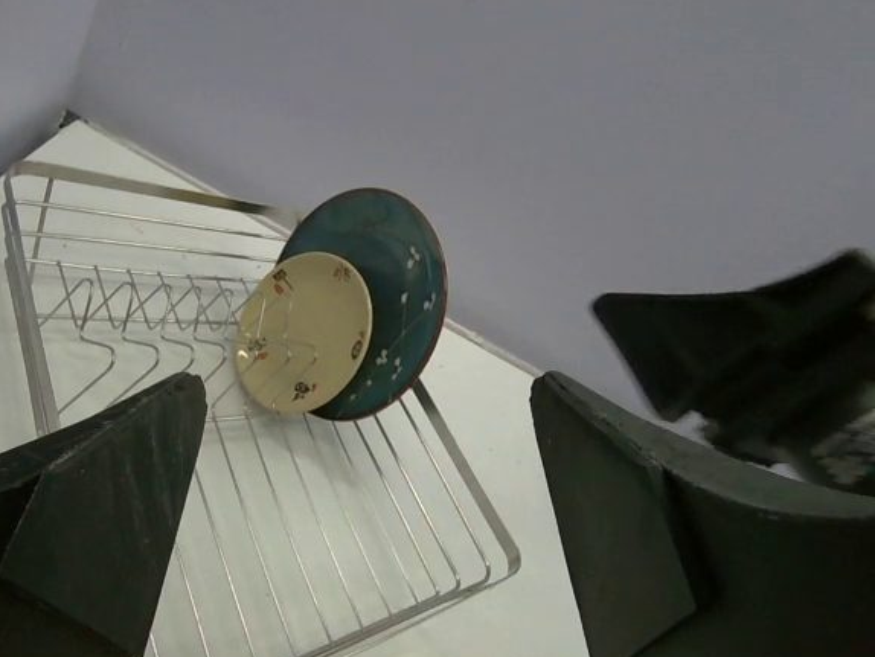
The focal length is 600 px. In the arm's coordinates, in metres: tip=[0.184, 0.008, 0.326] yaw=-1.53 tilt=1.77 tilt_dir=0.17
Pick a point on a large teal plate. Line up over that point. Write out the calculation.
Large teal plate: pixel (372, 227)
Where the gripper would land: below the picture
Offset right in the picture ≈ 0.075 m
Offset up in the picture ≈ 0.362 m
Picture right, in the arm's axes = (cos(yaw), sin(yaw)) = (cos(-1.53), sin(-1.53)) = (0.041, -0.999)
Picture up, in the arm's axes = (-sin(yaw), cos(yaw)) = (0.999, 0.041)
Move = offset right · picture right + offset up · picture up = 0.075 · (0.041, -0.999) + 0.362 · (0.999, 0.041) = (0.365, -0.060) m
New position = tip + move = (0.184, 0.008) + (0.365, -0.060) = (0.549, -0.052) m
Distance to move = √(0.365² + (-0.060)²) = 0.370 m
Lined up to begin with (within 0.02 m)? 0.370 ≥ 0.02, so no
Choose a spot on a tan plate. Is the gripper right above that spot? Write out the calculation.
Tan plate: pixel (307, 317)
Where the gripper would land: below the picture
Offset right in the picture ≈ 0.064 m
Offset up in the picture ≈ 0.329 m
Picture right, in the arm's axes = (cos(yaw), sin(yaw)) = (cos(-1.53), sin(-1.53)) = (0.041, -0.999)
Picture up, in the arm's axes = (-sin(yaw), cos(yaw)) = (0.999, 0.041)
Move = offset right · picture right + offset up · picture up = 0.064 · (0.041, -0.999) + 0.329 · (0.999, 0.041) = (0.331, -0.050) m
New position = tip + move = (0.184, 0.008) + (0.331, -0.050) = (0.515, -0.042) m
Distance to move = √(0.331² + (-0.050)²) = 0.335 m
Lined up (within 0.02 m)? 0.335 ≥ 0.02, so no
